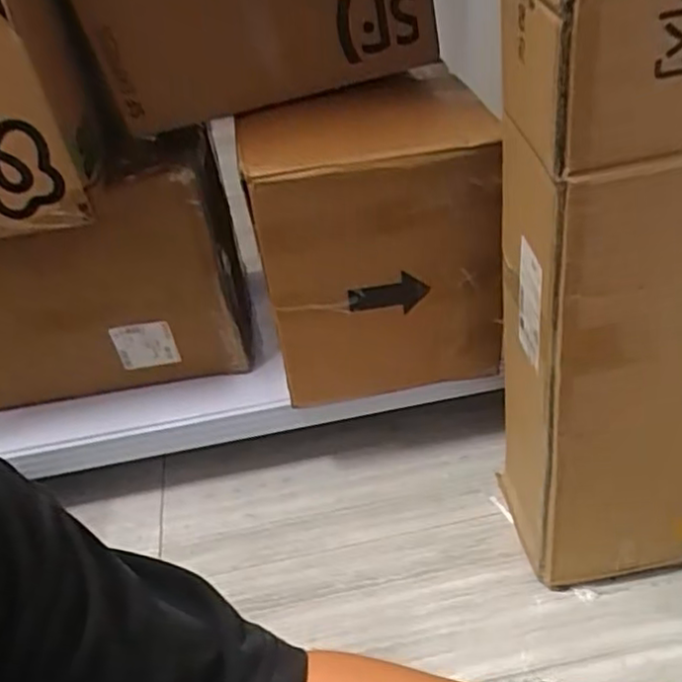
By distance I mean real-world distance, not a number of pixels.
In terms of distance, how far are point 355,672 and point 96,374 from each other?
0.820 m

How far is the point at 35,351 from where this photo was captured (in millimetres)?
994

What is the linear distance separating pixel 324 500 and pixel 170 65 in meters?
0.721

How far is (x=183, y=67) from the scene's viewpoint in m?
1.149

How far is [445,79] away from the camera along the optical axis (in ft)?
3.086

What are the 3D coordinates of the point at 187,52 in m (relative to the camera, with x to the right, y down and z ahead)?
(-0.227, -0.429, 1.115)

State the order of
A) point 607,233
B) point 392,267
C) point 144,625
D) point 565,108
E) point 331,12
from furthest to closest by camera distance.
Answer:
point 331,12 > point 392,267 > point 607,233 > point 565,108 > point 144,625

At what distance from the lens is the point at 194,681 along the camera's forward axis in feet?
0.876

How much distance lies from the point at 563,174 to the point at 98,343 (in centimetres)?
70.4

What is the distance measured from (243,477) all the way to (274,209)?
0.461 meters

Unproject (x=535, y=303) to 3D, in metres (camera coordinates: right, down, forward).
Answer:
(0.193, -0.036, 0.663)

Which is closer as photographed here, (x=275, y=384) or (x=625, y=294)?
(x=625, y=294)

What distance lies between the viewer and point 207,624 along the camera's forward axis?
0.301 meters

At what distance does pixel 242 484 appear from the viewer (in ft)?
3.445

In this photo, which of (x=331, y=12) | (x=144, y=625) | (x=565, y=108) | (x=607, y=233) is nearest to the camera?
(x=144, y=625)

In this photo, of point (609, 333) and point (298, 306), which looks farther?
point (298, 306)

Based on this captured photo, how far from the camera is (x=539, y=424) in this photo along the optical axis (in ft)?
3.041

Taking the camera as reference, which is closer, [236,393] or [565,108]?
[565,108]

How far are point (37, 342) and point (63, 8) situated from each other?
41.8 centimetres

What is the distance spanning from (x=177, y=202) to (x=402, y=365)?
1.147 ft

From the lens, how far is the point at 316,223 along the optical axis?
2.626 ft

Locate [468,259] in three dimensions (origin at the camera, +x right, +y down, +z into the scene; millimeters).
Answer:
(162, -102, 860)

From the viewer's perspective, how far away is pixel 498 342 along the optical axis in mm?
939
